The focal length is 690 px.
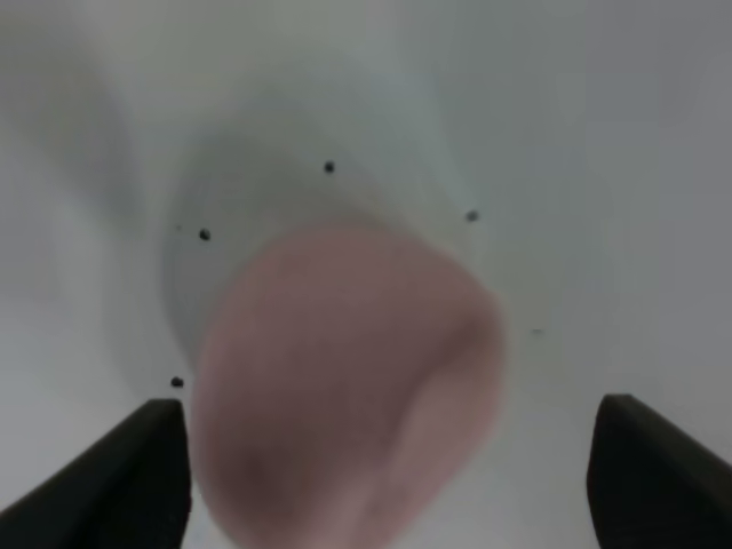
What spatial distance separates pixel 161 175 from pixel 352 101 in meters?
0.045

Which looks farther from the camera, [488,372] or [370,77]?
[488,372]

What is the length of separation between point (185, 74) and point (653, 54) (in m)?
0.104

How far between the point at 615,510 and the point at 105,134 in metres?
0.122

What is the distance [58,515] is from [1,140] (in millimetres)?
93

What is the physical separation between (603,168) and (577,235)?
0.017 m

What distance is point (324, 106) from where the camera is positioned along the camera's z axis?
6.00 inches

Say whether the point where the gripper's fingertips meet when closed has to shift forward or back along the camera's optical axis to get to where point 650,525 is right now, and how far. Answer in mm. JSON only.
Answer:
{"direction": "back", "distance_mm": 32}

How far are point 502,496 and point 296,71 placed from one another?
0.123 meters

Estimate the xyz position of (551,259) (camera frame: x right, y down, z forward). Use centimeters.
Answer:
(4.4, -0.5, 17.0)

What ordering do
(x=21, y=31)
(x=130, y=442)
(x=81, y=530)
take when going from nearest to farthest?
1. (x=81, y=530)
2. (x=130, y=442)
3. (x=21, y=31)

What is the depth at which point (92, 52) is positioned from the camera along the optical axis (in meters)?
0.144

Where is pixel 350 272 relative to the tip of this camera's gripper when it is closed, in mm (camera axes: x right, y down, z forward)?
(-8, -32, 37)

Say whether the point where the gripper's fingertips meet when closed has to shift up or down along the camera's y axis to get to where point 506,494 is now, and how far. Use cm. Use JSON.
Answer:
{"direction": "down", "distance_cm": 2.9}

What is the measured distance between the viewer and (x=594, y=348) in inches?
7.03

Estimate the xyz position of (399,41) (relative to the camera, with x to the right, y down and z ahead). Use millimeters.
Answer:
(6, -51, 151)

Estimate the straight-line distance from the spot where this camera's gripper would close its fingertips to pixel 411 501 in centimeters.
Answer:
6.9

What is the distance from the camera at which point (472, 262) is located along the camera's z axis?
0.551 feet

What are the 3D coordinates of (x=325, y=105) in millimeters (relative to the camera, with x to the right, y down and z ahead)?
(-10, -38, 152)

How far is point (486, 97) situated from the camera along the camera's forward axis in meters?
0.156

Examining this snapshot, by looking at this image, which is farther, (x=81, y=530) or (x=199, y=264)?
(x=199, y=264)

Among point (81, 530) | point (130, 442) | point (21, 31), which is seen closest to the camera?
point (81, 530)

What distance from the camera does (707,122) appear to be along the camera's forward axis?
6.46 inches

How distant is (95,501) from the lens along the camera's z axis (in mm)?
87

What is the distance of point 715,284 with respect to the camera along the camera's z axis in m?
0.177

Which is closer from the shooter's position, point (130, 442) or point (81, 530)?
point (81, 530)

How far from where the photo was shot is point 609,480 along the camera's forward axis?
10.4cm
